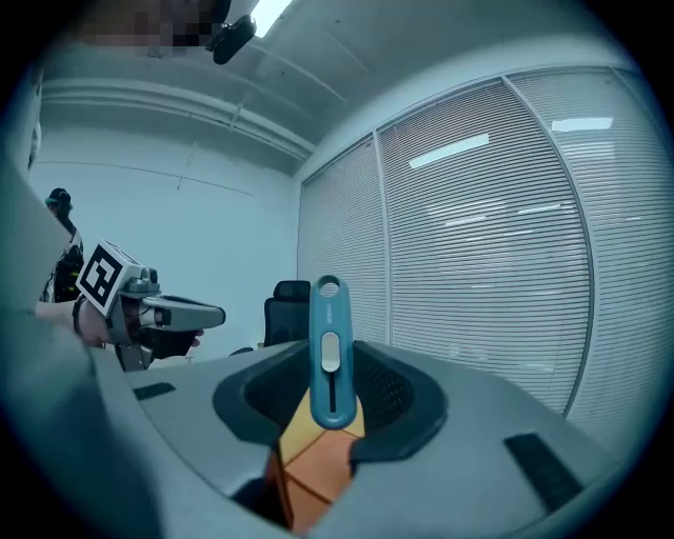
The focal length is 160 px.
From where this photo was taken, how far away is the knife seen at <331, 354>? -> 3.6 in
When you look at this picture and think about how far things are from the camera, which would you say is nearer, the point at <344, 278> or the point at <390, 187>? -> the point at <390, 187>
Which is further into the scene, the point at <244, 262> or the point at <282, 327>? -> the point at <244, 262>
How far from the point at <423, 138> is the knife seen at <331, 354>? -> 51.0 in
I need the actual distance from the point at <390, 187> to the point at <209, 172>, not the on-screen one. -> 74.9 in
From where the camera stands, is the point at <199, 324> or the point at <423, 138> closer? -> the point at <199, 324>
